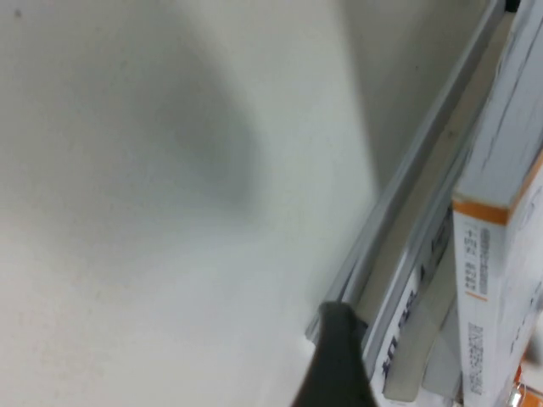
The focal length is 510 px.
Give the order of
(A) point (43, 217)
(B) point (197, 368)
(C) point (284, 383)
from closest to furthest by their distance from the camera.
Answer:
(A) point (43, 217) → (B) point (197, 368) → (C) point (284, 383)

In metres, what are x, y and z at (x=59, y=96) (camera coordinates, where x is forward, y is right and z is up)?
(0.092, -0.037, 0.020)

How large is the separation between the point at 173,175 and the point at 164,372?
0.057 meters

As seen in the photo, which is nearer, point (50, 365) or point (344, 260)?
point (50, 365)

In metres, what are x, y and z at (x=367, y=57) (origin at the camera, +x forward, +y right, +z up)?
(0.178, 0.034, 0.053)

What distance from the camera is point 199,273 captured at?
141 mm

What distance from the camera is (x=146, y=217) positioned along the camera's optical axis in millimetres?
118

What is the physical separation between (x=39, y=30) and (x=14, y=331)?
0.056 m

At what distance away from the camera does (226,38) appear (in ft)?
0.398

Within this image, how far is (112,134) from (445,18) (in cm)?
17.4

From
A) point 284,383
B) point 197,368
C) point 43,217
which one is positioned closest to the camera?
point 43,217

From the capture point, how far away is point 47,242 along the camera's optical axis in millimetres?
99

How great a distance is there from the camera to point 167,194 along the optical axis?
0.400 ft

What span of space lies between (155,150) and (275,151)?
0.048m

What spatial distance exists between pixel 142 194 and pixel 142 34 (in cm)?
3.4

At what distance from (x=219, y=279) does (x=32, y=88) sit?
7.9cm

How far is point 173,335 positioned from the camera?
140mm

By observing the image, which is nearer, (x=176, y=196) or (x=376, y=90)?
(x=176, y=196)

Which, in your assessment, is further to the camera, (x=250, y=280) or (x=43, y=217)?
(x=250, y=280)

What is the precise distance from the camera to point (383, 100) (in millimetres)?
199

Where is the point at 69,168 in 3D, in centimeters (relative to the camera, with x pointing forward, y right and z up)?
(9.8, -3.8, 0.8)

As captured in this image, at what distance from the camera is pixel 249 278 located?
0.163m

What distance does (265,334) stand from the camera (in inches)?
7.24
